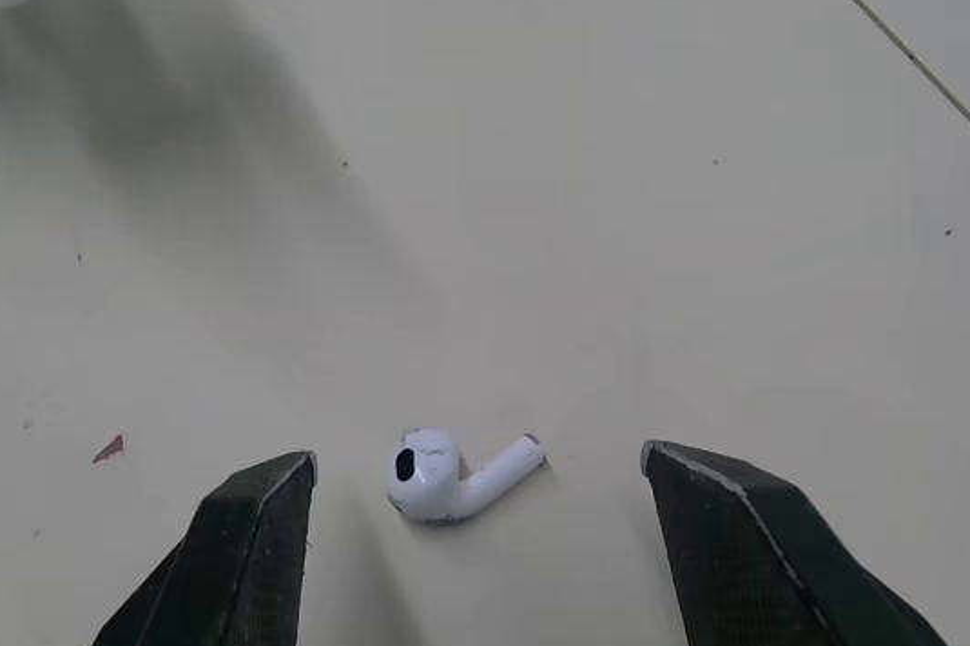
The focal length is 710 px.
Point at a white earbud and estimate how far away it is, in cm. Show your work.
Location: (425, 487)
Opposite edges: (387, 475), (528, 475)
Size in pixels = 528 - 387 = 141 px
Actual size ≈ 2.7 cm
Depth = focal length × actual size / size in pixels = 710 × 2.7 / 141 = 13.6 cm
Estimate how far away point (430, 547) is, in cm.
13.2
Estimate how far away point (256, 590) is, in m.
0.071
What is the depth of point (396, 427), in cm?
14.2
